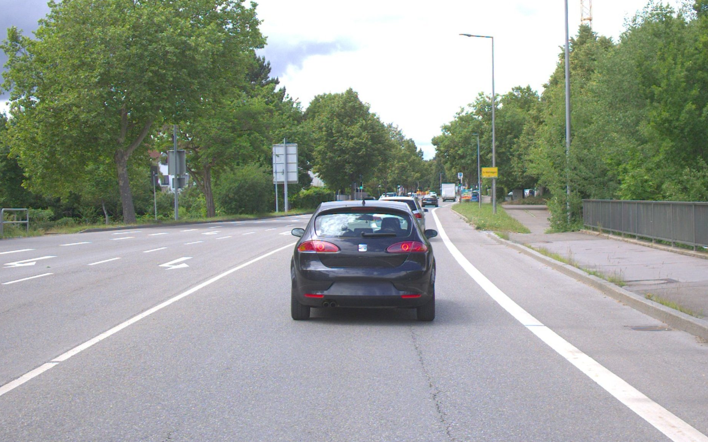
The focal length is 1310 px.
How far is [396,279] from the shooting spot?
14512 millimetres

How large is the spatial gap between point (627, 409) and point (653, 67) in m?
30.2

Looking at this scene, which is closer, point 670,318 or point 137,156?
point 670,318

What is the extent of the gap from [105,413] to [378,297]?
580cm

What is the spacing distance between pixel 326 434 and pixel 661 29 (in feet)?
113

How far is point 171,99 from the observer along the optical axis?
213 ft

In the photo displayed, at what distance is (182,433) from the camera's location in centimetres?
828

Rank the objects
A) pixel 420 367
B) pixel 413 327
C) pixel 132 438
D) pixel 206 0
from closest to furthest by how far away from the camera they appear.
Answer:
pixel 132 438 < pixel 420 367 < pixel 413 327 < pixel 206 0

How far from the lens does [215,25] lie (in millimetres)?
66865

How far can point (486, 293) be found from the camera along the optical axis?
20.1 meters

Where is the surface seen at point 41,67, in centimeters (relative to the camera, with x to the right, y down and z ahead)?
(-1553, -761, 6500)

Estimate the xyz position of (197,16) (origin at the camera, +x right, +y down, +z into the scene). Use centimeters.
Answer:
(-775, -1002, 6451)

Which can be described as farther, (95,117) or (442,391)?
(95,117)

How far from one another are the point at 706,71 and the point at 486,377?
30.0 m

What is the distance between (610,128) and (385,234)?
2742 cm

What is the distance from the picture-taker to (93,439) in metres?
8.05

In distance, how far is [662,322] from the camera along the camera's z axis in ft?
52.8

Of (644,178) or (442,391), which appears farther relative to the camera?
(644,178)

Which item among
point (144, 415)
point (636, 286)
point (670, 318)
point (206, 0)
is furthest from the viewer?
point (206, 0)

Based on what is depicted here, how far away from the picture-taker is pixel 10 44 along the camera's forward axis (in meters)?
65.2

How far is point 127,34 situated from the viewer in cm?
6135

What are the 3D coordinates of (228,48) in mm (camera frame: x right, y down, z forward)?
(-6155, -8409, 64016)

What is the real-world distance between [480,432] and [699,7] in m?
35.0
